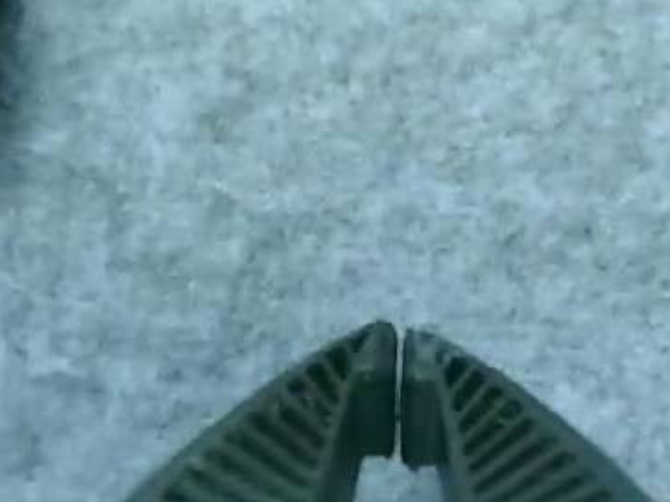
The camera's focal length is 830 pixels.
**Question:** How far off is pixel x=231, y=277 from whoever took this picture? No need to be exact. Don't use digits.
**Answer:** fifteen centimetres

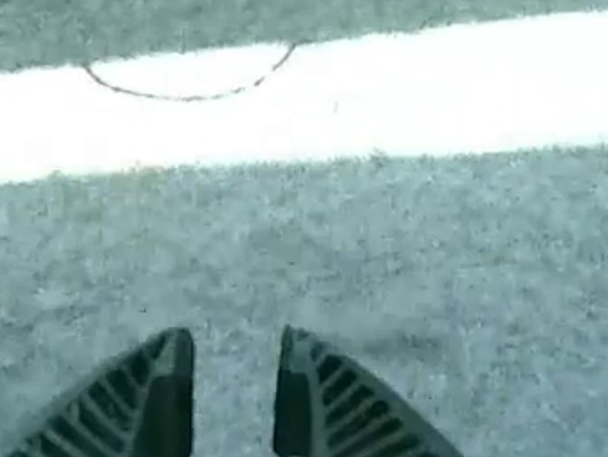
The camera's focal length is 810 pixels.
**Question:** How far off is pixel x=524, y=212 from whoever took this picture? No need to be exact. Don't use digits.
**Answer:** twenty-five centimetres

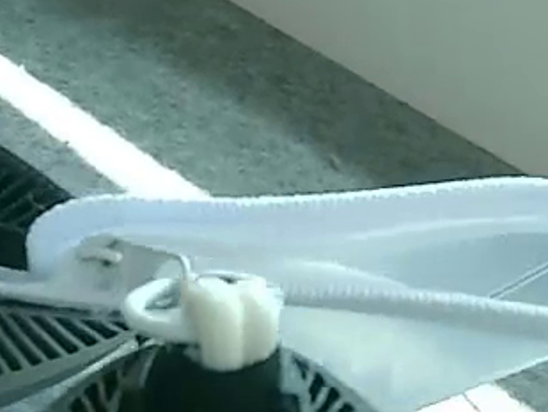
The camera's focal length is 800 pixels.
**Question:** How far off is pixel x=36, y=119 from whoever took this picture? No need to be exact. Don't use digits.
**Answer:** forty-five centimetres

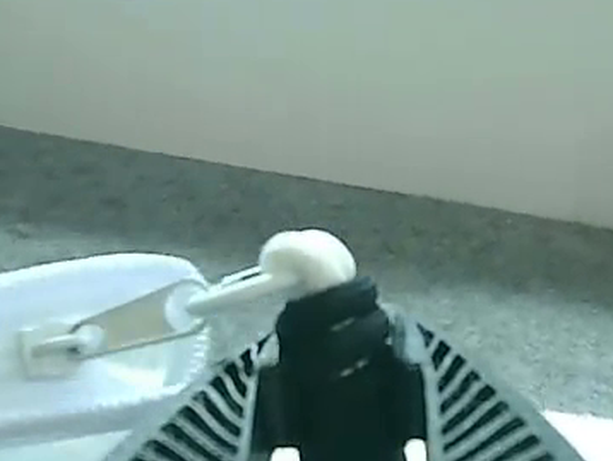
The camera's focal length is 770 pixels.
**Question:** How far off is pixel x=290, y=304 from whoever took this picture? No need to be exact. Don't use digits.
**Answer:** twelve centimetres

